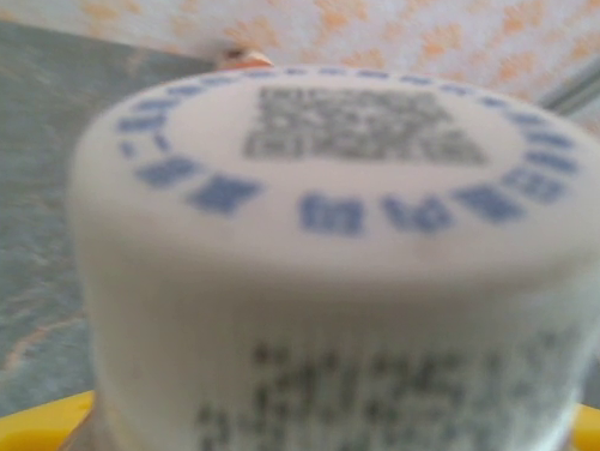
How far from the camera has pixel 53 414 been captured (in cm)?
7.4

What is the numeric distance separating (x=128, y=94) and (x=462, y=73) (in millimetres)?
417

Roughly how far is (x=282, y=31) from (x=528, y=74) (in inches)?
14.61

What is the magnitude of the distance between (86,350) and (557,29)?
2.003ft

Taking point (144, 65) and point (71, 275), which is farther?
point (144, 65)

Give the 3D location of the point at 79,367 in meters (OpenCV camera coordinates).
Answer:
(-0.148, 0.095, 0.315)

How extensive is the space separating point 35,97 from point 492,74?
0.540 m

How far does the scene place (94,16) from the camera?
0.416 metres

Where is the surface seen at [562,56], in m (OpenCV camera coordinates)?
(0.349, -0.224, 0.618)

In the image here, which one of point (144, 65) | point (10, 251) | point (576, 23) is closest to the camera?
point (10, 251)

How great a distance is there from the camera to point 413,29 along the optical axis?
514 millimetres

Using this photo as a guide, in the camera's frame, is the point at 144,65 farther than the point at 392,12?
No

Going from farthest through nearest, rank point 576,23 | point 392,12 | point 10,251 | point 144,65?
point 576,23
point 392,12
point 144,65
point 10,251

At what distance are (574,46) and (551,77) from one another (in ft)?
0.195

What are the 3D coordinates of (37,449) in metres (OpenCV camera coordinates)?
(-0.037, 0.032, 0.067)

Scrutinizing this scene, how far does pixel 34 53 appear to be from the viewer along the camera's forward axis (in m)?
0.394

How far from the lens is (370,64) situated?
555mm

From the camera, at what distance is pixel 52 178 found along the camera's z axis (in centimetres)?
35.9

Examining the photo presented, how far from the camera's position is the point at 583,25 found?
566 millimetres

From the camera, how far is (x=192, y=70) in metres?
0.472

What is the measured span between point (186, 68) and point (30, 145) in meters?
0.170

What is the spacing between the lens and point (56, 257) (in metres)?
0.338
